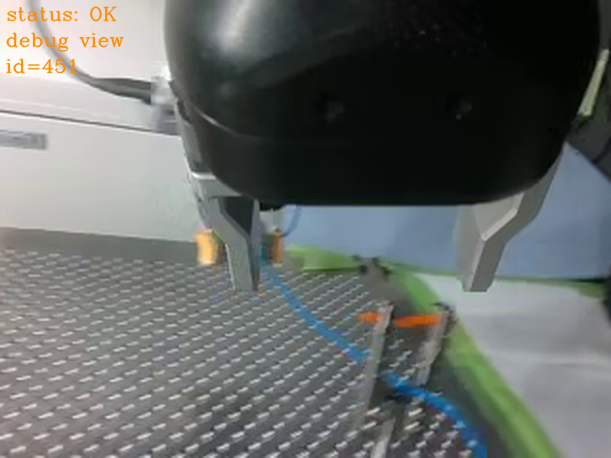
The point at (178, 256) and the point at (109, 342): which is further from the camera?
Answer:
the point at (178, 256)
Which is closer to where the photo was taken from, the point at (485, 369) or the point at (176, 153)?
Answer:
the point at (485, 369)
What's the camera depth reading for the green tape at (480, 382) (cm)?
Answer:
50.0 centimeters
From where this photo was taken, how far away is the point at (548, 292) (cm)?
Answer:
75.5 centimeters
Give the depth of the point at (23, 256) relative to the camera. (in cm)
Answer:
57.5 centimeters
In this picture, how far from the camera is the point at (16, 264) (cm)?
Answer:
55.7 centimeters
